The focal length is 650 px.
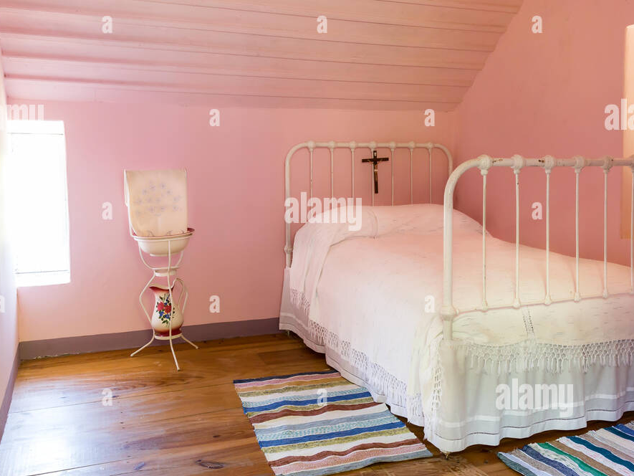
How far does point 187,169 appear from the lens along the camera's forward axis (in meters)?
4.06

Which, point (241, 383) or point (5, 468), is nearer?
point (5, 468)

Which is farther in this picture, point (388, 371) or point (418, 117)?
point (418, 117)

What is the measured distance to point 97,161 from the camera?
12.6 ft

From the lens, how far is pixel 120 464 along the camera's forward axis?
8.03 ft

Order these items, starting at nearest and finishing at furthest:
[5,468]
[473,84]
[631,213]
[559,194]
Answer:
[5,468], [631,213], [559,194], [473,84]

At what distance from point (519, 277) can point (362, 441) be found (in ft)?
3.04

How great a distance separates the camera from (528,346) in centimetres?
253

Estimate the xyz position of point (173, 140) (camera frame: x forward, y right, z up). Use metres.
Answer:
(4.01, -0.88, 0.59)

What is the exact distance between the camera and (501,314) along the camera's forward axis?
2.50m

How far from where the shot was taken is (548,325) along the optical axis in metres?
2.56

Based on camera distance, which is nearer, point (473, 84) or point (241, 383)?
point (241, 383)

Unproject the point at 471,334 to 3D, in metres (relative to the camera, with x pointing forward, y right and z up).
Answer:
(2.45, 0.58, -0.36)

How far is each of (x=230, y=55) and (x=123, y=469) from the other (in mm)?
2359

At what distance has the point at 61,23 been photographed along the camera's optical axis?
11.0ft

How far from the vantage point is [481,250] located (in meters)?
3.40

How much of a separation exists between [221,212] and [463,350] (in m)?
2.15

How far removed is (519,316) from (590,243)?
131cm

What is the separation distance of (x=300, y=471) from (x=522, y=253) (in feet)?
5.38

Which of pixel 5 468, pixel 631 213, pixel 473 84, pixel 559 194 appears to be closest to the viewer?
pixel 5 468

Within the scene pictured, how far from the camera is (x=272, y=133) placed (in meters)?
4.25

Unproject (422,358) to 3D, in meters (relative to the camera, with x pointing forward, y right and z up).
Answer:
(2.48, 0.40, -0.46)

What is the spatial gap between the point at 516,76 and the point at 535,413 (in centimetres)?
231
